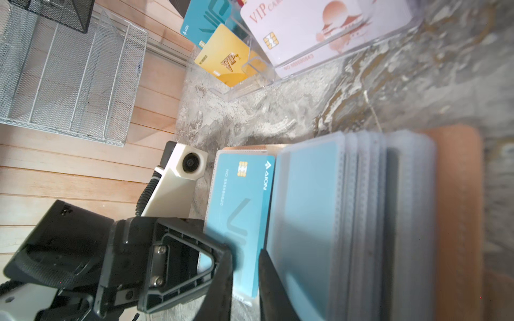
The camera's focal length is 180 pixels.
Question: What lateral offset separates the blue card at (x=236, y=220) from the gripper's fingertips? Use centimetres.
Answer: 0.5 left

